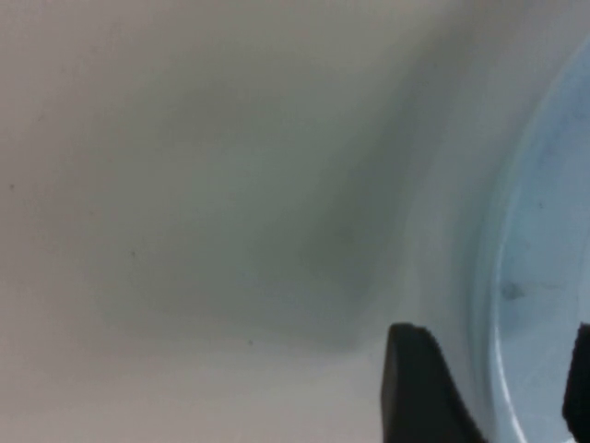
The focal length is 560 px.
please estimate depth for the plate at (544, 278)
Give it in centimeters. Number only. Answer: 14.0
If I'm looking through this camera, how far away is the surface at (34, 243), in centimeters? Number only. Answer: 12.3
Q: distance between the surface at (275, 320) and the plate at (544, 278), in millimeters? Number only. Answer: 67
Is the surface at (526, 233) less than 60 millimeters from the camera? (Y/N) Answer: N
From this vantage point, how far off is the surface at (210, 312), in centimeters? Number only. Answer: 13.0
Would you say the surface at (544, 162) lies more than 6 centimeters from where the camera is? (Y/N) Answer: Y
